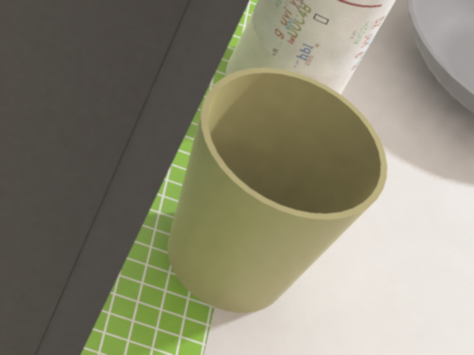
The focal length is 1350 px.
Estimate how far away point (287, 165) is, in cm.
61.9
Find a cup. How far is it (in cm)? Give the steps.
Position in the image: (285, 164)
Edges: (171, 267), (340, 95)
Apparent size = √((340 - 171)² + (267 - 95)²) = 241 px
Real size ≈ 10.8 cm
Depth = focal length · real size / apparent size = 1350 · 10.8 / 241 = 60.5 cm
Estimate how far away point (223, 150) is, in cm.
61.0
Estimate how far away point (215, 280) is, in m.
0.59
